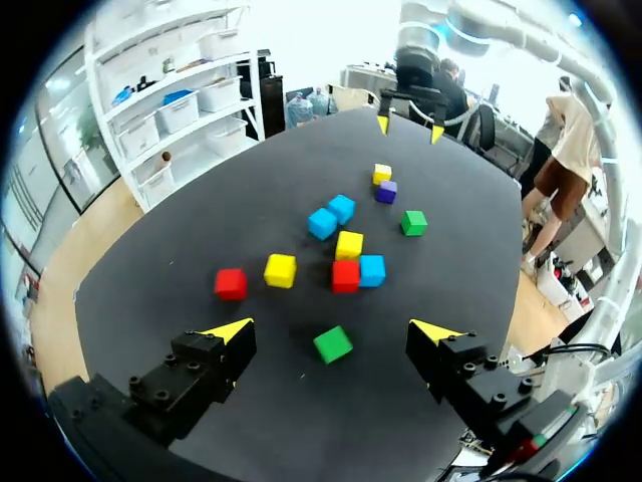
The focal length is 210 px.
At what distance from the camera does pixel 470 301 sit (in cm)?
26.4

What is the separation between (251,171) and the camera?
1.377 ft

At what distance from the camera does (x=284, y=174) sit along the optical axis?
16.26 inches

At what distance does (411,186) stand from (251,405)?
0.47 meters

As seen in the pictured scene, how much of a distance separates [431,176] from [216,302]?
0.51 metres

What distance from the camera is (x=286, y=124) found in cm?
193.2

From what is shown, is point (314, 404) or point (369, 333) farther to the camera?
point (369, 333)

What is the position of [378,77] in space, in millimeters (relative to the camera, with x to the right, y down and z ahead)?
(775, -2705, 2551)

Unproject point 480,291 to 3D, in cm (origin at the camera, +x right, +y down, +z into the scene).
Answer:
(24.4, 7.5, 27.4)

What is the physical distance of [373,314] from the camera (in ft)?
0.84

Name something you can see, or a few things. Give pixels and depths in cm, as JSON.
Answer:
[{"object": "paired blue cubes", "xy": [323, 223], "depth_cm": 30.0}, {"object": "clustered yellow cube", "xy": [350, 244], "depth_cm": 28.1}, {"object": "clustered red cube", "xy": [346, 275], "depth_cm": 25.4}, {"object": "clustered blue cube", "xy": [373, 269], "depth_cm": 26.0}]

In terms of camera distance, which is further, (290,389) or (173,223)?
(173,223)

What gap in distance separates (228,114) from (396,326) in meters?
1.69

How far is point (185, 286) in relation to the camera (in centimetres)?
25.8

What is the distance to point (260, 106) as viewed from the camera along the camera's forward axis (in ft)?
4.59

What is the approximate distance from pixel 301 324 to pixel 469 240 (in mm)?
328

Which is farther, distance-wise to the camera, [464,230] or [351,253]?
[464,230]

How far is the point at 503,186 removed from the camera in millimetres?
469
